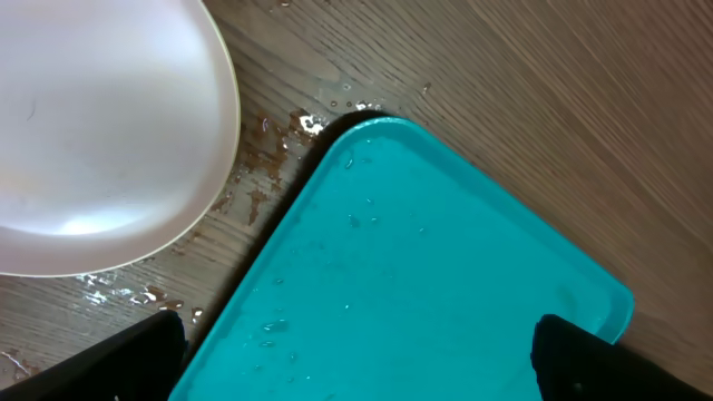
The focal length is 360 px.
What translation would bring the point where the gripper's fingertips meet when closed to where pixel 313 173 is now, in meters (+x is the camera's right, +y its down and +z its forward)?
(-0.029, -0.053, 0.147)

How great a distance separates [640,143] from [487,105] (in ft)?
0.610

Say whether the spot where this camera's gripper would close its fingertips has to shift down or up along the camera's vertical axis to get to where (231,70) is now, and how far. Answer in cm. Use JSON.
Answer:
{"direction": "up", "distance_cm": 10.6}

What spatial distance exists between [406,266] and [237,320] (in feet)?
0.454

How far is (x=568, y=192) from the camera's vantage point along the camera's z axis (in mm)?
339

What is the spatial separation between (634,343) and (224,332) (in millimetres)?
500

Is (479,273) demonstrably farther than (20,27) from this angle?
Yes

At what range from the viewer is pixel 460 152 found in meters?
0.288

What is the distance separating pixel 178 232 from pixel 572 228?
349 mm

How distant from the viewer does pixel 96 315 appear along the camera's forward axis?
0.791ft

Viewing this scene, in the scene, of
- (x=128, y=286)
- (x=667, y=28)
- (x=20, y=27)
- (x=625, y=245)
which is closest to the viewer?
(x=20, y=27)

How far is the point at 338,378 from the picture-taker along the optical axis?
0.319 metres

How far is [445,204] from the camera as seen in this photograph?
295 millimetres

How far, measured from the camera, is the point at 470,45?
26.3 cm

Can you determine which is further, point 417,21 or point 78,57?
point 417,21

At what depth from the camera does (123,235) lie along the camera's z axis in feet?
0.718

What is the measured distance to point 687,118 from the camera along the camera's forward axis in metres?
0.357

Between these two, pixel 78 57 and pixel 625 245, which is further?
pixel 625 245

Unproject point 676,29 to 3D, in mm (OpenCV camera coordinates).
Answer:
(281, -152, 317)

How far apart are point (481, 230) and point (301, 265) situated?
159 millimetres

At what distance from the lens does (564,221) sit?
350 millimetres

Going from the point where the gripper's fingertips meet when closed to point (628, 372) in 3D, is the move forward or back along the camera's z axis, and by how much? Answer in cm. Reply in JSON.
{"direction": "back", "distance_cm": 3.1}

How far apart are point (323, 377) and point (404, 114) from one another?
0.231 m

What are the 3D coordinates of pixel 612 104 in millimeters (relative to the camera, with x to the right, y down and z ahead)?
(227, -88, 322)

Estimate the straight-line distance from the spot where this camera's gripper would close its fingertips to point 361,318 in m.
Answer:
0.220

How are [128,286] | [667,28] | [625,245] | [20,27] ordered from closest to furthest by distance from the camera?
[20,27] → [128,286] → [667,28] → [625,245]

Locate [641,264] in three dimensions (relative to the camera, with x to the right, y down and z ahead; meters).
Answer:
(0.324, 0.072, 0.411)
